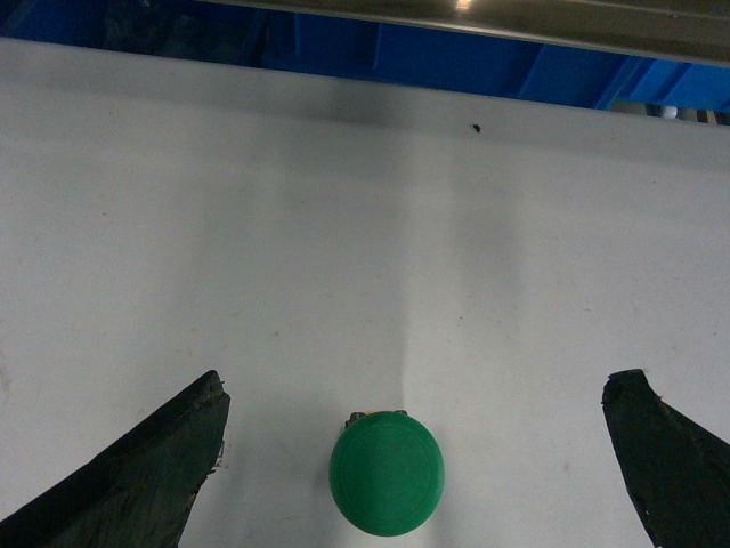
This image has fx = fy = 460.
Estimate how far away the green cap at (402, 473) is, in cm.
14.8
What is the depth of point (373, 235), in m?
0.26
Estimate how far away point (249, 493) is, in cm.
21.0
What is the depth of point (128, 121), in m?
0.28
